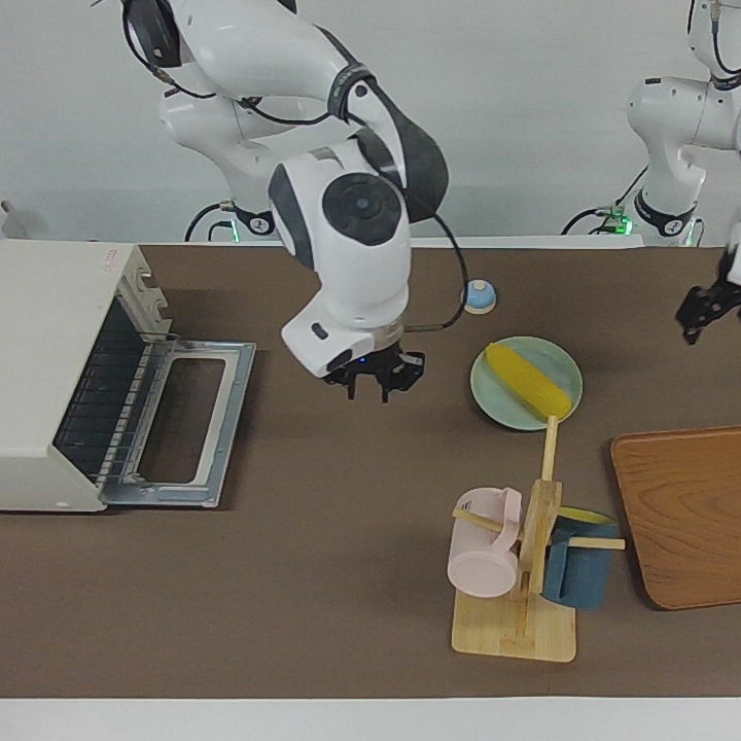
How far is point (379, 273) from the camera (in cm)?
55.8
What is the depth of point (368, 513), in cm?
92.3
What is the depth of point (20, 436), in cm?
75.4
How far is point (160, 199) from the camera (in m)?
1.862
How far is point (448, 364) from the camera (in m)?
1.083
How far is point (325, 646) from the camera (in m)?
0.817
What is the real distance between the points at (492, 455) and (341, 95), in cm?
55.3
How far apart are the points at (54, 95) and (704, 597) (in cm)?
184.8
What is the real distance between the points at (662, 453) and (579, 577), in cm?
35.7
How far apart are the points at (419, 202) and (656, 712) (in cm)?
66.8
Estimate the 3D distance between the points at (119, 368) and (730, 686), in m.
1.006
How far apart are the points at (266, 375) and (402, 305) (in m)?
0.507
